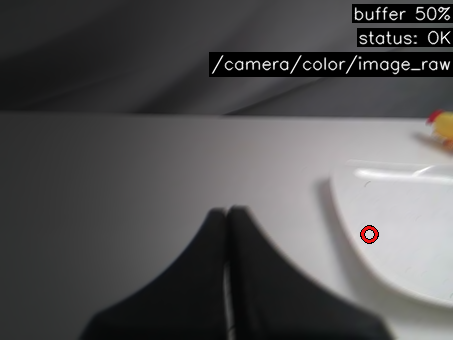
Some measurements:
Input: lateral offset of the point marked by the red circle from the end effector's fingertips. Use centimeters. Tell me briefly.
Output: 14.8cm right, more or less.
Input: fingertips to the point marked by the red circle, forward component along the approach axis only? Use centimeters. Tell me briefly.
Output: 21.1cm along the approach axis.
